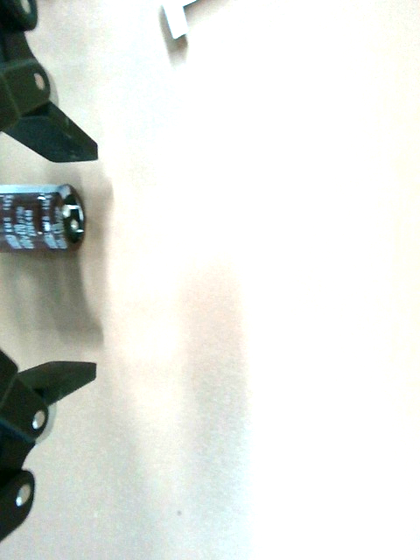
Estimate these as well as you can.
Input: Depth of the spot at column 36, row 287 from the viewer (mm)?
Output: 165
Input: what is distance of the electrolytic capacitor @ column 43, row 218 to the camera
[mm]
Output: 136
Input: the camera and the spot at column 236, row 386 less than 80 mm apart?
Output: no
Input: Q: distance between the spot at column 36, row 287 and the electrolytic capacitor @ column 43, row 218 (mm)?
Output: 44
